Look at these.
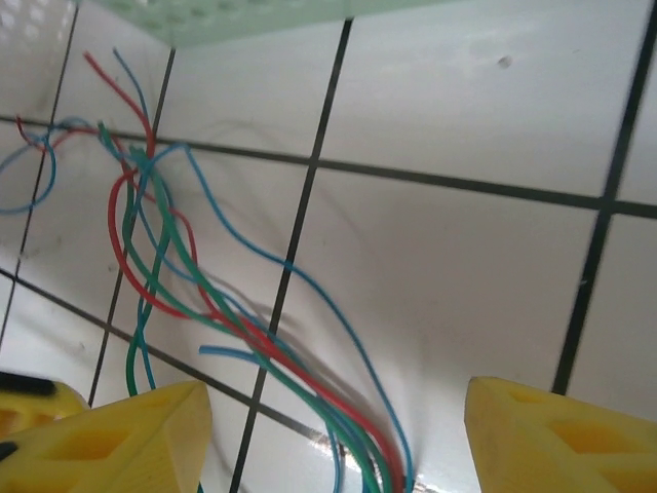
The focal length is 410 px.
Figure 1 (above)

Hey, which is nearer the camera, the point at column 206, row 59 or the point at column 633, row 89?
The point at column 633, row 89, by the look of it.
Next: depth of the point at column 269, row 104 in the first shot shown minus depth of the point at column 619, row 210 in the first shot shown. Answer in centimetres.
By about 6.1 cm.
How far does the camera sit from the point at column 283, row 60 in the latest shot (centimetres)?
It's roughly 17.3 cm from the lens.
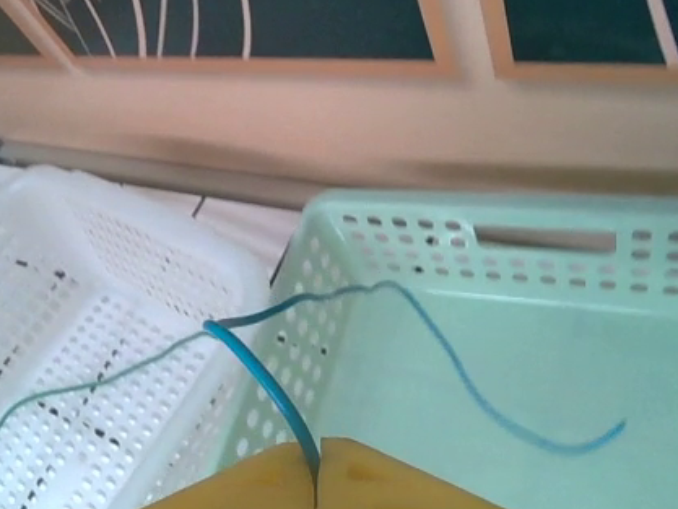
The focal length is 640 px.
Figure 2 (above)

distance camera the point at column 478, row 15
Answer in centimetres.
Looks like 31.3 cm.
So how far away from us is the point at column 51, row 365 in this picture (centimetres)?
Around 47.4 cm.
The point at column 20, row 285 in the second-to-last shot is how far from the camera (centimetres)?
Maybe 25.3 cm.
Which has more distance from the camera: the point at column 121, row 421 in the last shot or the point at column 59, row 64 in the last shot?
The point at column 59, row 64 in the last shot.
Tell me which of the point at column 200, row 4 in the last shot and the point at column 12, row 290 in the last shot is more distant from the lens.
My answer is the point at column 12, row 290 in the last shot.
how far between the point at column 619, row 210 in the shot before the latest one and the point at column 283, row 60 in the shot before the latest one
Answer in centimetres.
About 13.7 cm.
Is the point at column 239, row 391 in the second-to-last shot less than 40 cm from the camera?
yes
